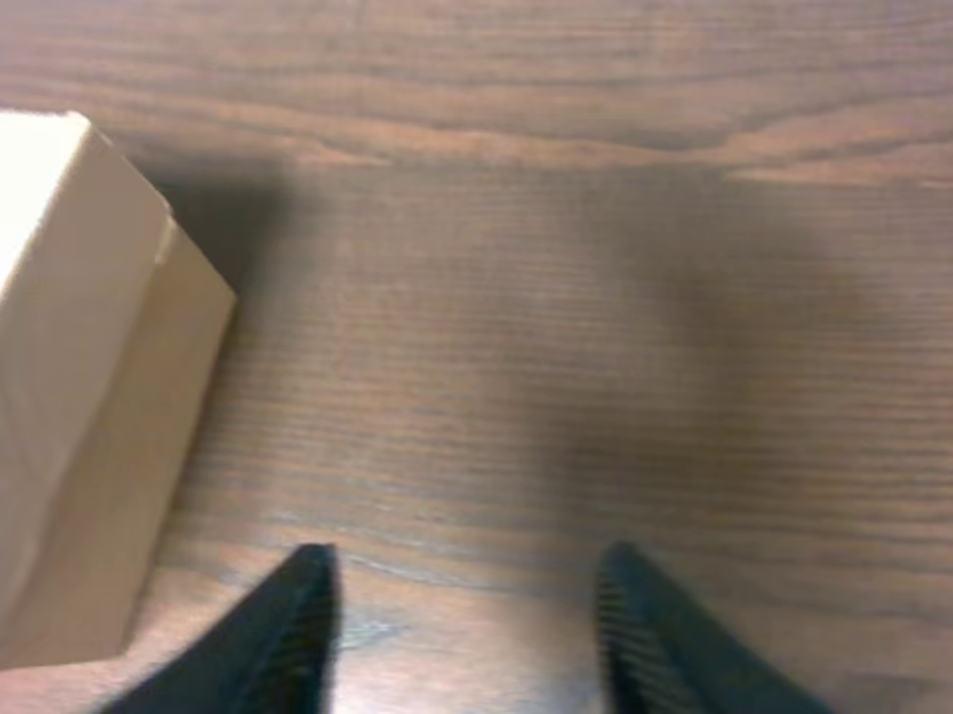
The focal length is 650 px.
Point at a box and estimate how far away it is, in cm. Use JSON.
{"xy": [32, 298], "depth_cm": 14.8}
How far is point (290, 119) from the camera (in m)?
0.290
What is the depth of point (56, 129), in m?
0.160
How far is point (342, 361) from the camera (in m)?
0.241
